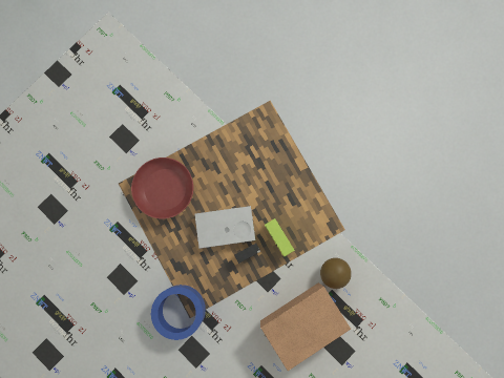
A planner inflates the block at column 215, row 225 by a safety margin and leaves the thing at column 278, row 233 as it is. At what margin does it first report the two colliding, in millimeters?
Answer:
23 millimeters
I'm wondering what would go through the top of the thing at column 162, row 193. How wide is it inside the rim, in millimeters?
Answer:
126 millimeters
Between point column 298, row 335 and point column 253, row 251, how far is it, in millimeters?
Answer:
187 millimeters
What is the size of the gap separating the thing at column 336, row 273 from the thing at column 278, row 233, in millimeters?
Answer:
65 millimeters
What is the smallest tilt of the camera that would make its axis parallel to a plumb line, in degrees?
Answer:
6 deg
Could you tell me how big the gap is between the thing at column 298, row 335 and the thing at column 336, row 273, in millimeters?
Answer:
7 millimeters
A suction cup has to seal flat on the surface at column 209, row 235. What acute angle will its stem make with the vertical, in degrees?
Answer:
0 deg
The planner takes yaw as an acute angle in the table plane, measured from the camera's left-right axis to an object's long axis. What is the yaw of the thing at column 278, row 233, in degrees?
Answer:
59 deg
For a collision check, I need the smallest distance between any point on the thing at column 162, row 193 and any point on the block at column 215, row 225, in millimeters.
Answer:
22 millimeters
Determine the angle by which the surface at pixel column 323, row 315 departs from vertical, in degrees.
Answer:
90 deg
